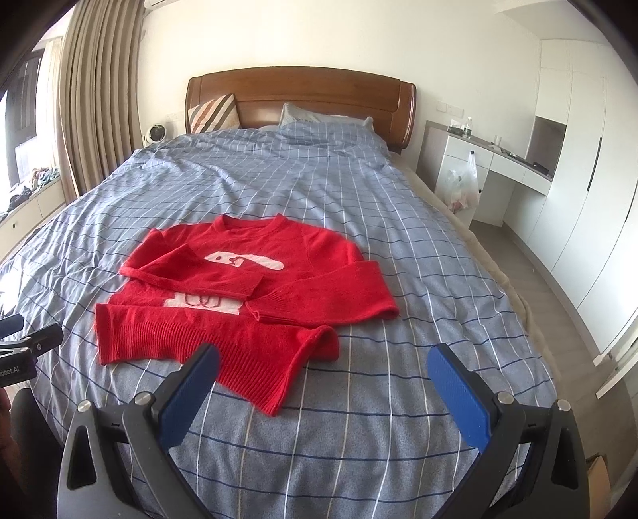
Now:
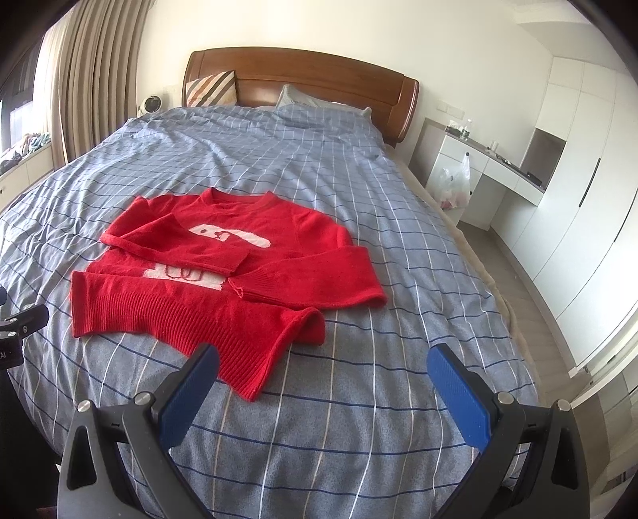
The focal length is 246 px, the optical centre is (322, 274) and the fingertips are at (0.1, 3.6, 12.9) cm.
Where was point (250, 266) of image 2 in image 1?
[265, 289]
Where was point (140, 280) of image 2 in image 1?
[161, 309]
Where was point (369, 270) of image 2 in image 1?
[380, 283]
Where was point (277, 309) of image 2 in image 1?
[292, 329]
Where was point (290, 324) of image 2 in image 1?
[305, 343]
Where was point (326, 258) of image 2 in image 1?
[337, 275]
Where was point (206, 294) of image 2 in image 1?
[225, 319]
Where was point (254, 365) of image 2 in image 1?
[274, 383]
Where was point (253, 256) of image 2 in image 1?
[268, 279]
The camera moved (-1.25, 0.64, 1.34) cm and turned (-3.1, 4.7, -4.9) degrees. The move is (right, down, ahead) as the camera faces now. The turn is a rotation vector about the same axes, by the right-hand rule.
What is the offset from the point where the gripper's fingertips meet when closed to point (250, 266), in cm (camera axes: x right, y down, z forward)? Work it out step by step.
In image 1: (265, 289)
Lens distortion: small
Without the rotation = (265, 289) rotated by (3.1, -4.7, 4.9) degrees = (243, 270)
Shift in x = 243 - 250 = -7 px, too small to triangulate
Depth by eye: about 33.4 cm
Right of the camera: about -10.1 cm
Down from the camera: about -1.2 cm
From the fingertips = (right, down, depth) - fingertips = (-10.1, -1.2, 33.4) - (0.1, 3.6, 12.9) = (-10.2, -4.8, 20.5) cm
Is that point where the fingertips would close? no
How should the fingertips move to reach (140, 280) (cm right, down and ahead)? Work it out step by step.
In image 1: (161, 309)
Lens distortion: too large to triangulate
Depth by eye: about 24.4 cm
Right of the camera: about -22.7 cm
Down from the camera: about 0.7 cm
From the fingertips = (right, down, depth) - fingertips = (-22.7, 0.7, 24.4) - (0.1, 3.6, 12.9) = (-22.8, -2.9, 11.5) cm
Is that point where the fingertips would close? no
